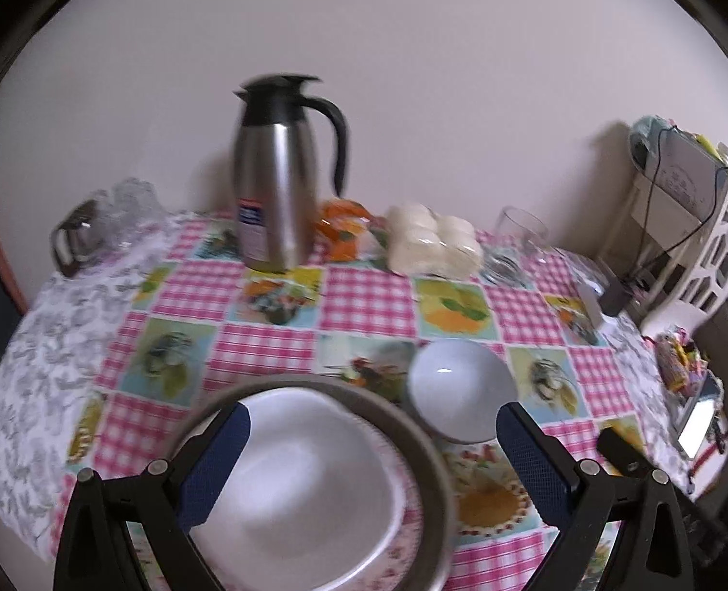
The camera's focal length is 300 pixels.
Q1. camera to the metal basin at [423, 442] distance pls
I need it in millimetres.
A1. ~209 millimetres.

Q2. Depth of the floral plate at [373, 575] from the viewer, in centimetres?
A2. ~13.9 centimetres.

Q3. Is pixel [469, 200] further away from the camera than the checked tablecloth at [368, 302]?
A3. Yes.

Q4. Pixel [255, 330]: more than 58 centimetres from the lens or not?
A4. No.

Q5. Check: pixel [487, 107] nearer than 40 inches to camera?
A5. Yes.

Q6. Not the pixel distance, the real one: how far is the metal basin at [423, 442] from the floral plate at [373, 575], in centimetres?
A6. ~11.5 centimetres.

